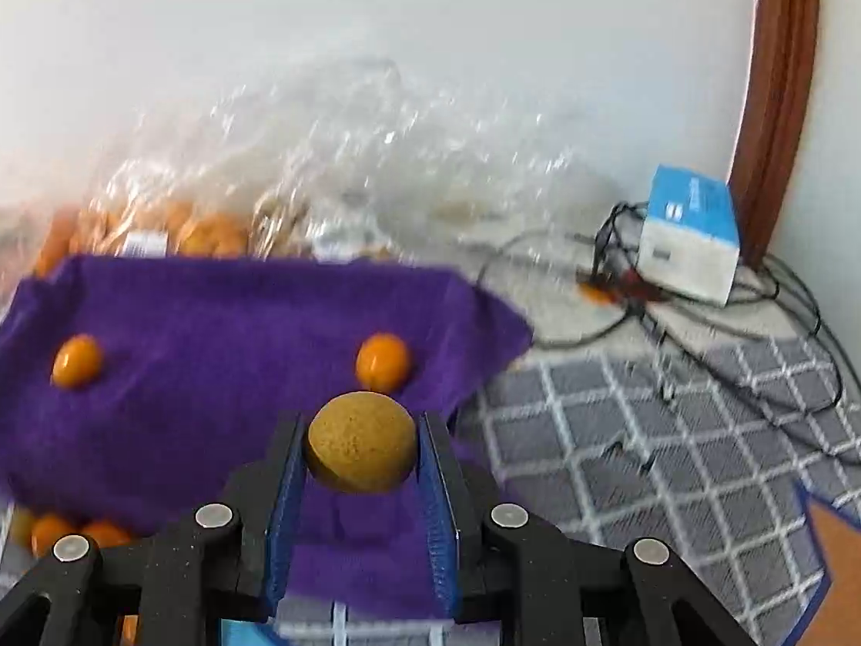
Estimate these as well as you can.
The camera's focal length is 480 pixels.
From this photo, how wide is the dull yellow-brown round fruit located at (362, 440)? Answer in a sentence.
The breadth of the dull yellow-brown round fruit located at (362, 440) is about 26 mm.
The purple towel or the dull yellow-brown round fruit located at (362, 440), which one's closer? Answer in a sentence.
Between the dull yellow-brown round fruit located at (362, 440) and the purple towel, the one closer to the camera is the dull yellow-brown round fruit.
